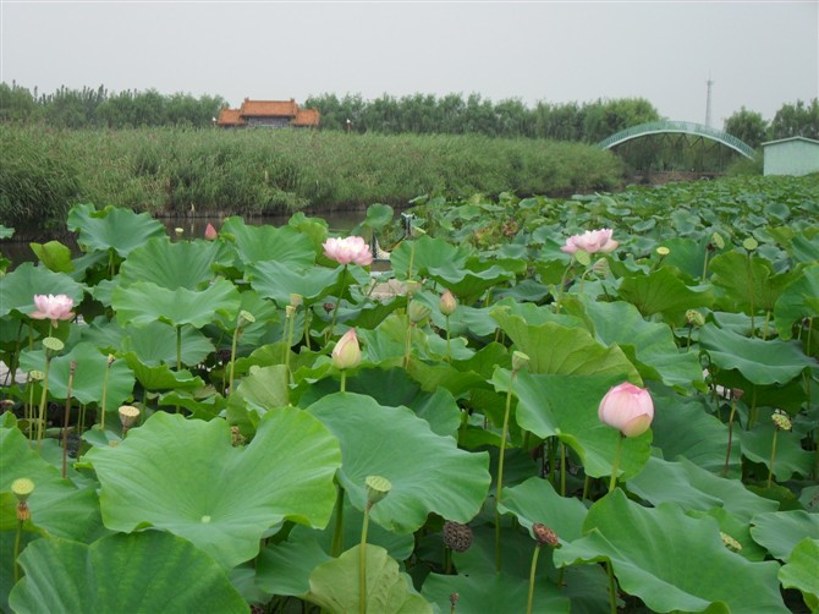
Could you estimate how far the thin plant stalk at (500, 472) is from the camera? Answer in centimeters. 269.4
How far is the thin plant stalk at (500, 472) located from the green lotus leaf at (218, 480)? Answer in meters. 0.596
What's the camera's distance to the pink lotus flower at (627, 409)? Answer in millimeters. 2678
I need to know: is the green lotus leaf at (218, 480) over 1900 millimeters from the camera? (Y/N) Y
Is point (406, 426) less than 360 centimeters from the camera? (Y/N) Y
